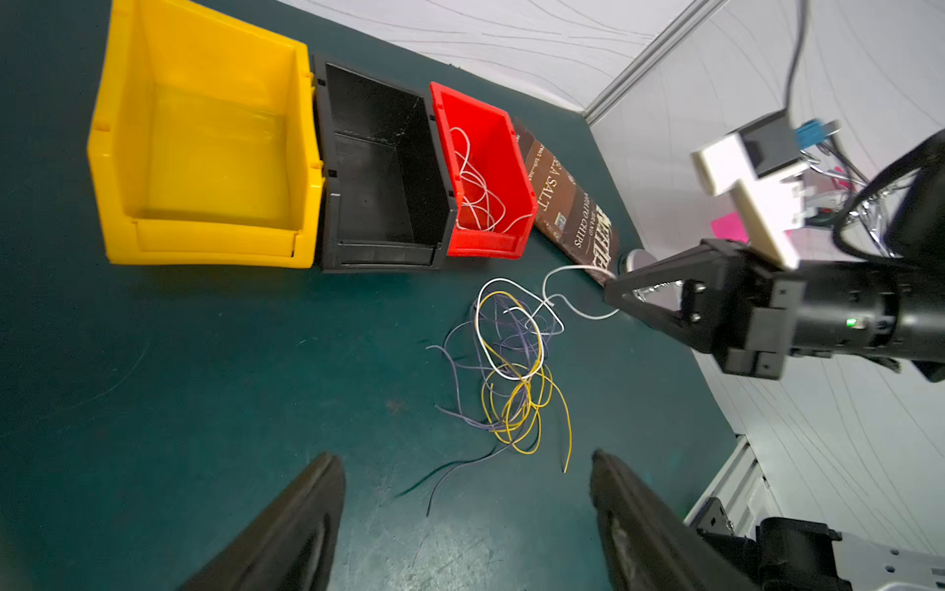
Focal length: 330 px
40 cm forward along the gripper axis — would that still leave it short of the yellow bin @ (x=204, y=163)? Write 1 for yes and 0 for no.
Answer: 0
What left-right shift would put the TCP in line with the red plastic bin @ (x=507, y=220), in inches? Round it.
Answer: Right 2 in.
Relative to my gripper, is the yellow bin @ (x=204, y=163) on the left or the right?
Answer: Left.
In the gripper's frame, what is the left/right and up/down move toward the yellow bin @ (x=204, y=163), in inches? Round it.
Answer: Left 9 in; up 2 in.
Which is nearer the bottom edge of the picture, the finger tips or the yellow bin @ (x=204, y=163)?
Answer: The finger tips.
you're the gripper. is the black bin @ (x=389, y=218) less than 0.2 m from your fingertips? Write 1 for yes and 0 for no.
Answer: 0
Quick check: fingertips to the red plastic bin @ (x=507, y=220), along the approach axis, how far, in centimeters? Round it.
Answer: 36 cm.
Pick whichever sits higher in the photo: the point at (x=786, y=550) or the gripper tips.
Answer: The gripper tips.
